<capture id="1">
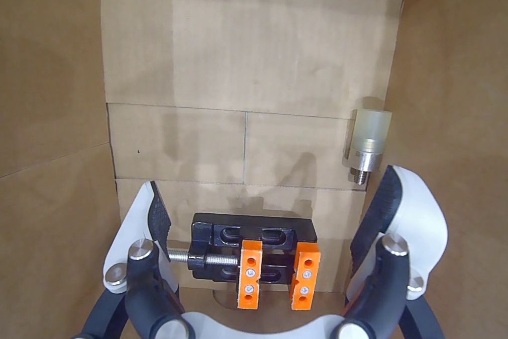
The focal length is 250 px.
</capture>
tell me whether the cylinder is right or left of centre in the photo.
Right.

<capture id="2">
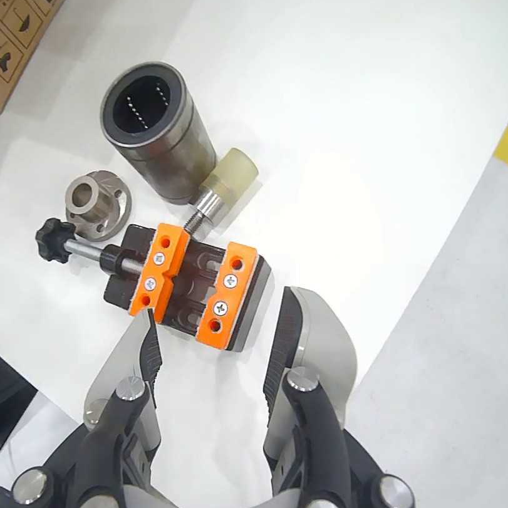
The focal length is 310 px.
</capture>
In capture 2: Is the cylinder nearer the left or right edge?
Left.

